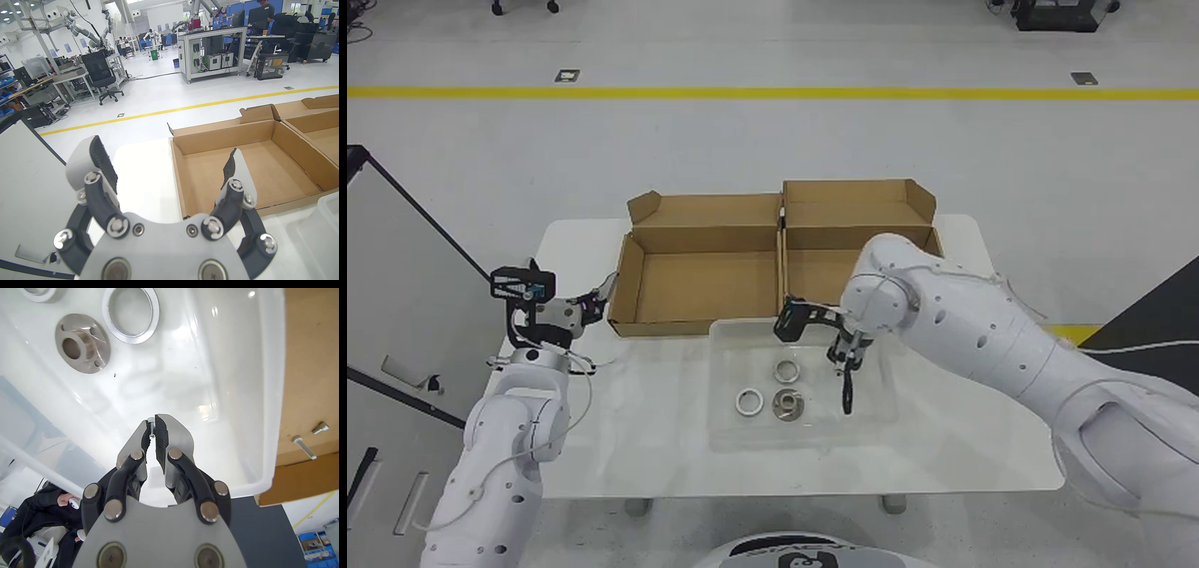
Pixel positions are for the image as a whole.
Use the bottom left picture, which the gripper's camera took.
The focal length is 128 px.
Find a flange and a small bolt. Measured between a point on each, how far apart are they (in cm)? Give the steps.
Flange: at (81, 343), depth ≈ 11.1 cm
Small bolt: at (151, 428), depth ≈ 12.5 cm
Gap across the image ≈ 9.8 cm
Depth gap = 12.5 - 11.1 = 1.4 cm
Straight-line distance = sqrt(gap across the image^2 + depth gap^2) = sqrt(9.8^2 + 1.4^2) = 9.9 cm
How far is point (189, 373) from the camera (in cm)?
14.3
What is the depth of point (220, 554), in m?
0.044
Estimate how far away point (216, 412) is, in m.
0.172
